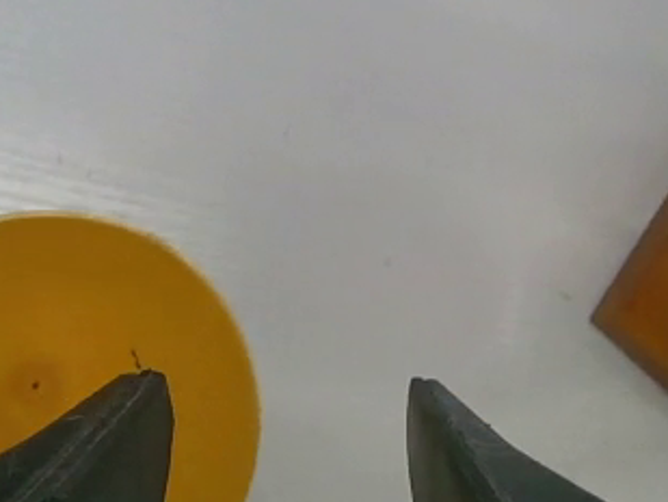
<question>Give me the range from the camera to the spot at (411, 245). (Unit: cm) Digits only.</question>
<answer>36.9</answer>
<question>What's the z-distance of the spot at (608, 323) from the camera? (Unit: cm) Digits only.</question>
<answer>39.0</answer>
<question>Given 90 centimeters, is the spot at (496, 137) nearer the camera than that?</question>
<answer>Yes.</answer>
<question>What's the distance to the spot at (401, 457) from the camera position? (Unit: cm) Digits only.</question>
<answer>35.8</answer>
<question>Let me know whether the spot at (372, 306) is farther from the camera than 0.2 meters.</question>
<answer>Yes.</answer>
